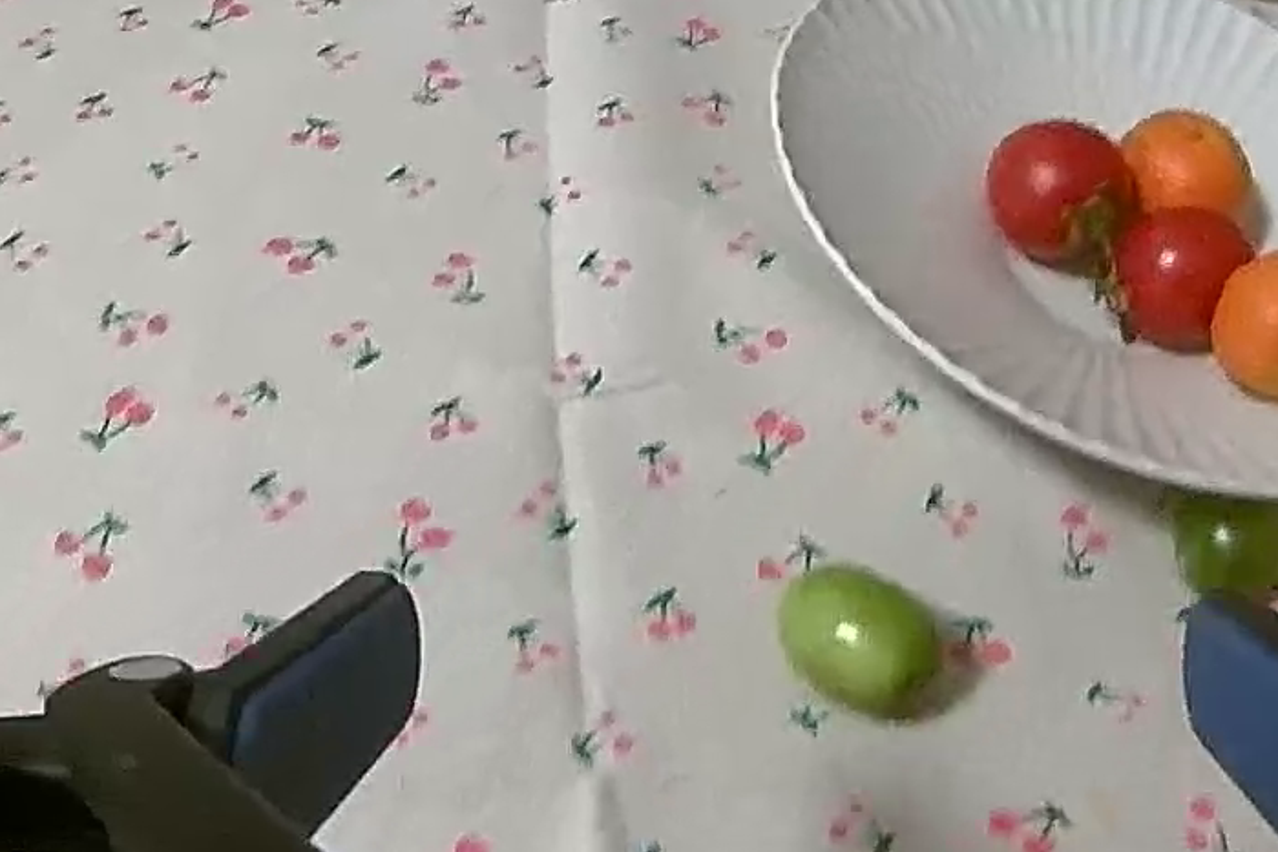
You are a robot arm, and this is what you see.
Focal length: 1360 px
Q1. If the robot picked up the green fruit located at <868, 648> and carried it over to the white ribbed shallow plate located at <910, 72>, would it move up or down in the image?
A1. up

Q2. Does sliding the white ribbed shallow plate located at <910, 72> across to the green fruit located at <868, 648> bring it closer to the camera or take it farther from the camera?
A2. closer

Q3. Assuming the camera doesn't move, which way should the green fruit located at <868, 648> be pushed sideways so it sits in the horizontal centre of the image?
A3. left

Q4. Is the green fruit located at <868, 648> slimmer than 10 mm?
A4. Nope.

